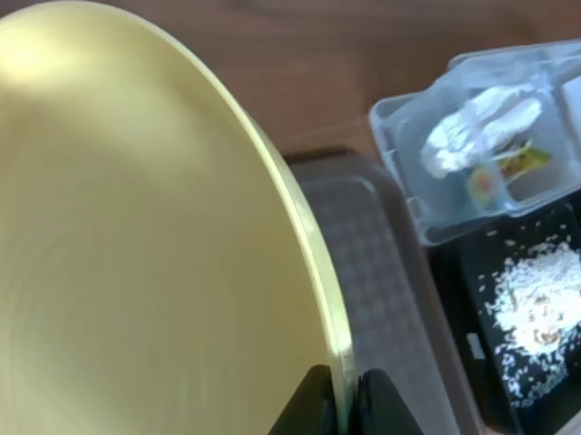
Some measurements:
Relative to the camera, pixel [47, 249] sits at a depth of 18 cm.
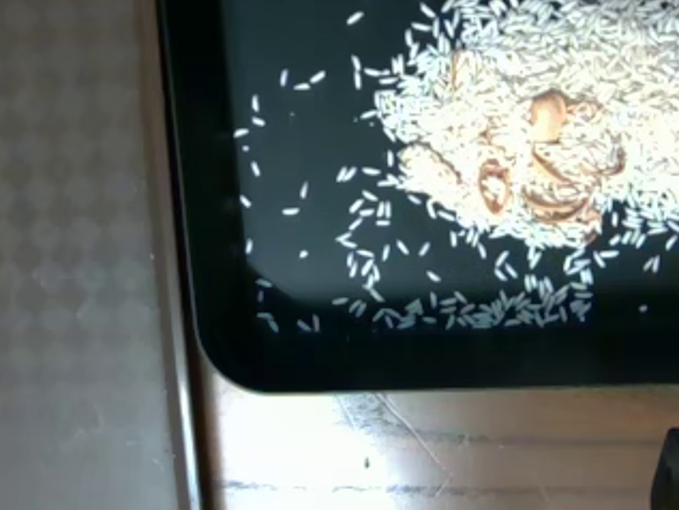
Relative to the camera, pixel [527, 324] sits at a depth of 27 cm.
